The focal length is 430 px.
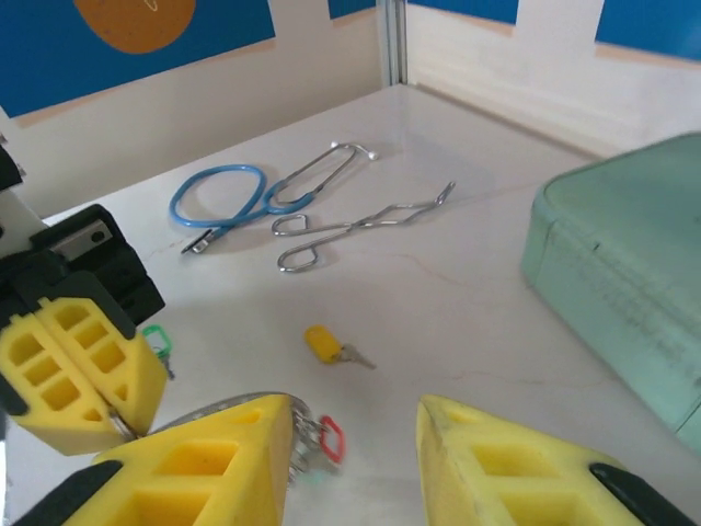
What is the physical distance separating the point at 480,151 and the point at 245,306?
0.396 m

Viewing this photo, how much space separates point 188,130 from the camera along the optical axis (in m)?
0.720

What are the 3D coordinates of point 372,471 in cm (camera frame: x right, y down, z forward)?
(1.8, 15.2, 31.2)

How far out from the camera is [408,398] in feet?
1.151

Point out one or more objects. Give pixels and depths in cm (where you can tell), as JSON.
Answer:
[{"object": "green key", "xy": [157, 340]}, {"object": "red key", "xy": [330, 438], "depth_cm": 33.4}, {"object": "yellow key", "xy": [326, 344], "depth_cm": 39.3}, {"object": "case", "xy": [624, 274], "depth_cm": 30.8}]

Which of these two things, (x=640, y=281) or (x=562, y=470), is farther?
(x=640, y=281)

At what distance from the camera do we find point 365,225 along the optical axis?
20.47 inches

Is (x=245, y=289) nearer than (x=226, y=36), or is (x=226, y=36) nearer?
(x=245, y=289)

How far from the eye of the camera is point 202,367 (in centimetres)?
39.8

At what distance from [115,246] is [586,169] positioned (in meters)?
0.390

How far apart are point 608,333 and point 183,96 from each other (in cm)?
67.1

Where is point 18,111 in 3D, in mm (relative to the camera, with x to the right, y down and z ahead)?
(-453, -208, 584)

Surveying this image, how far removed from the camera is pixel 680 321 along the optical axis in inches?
10.80

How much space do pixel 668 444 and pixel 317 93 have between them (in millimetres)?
741

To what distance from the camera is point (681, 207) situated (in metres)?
0.343

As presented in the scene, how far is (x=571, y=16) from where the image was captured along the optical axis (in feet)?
1.778

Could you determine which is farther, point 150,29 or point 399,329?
point 150,29

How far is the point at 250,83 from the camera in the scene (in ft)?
2.419
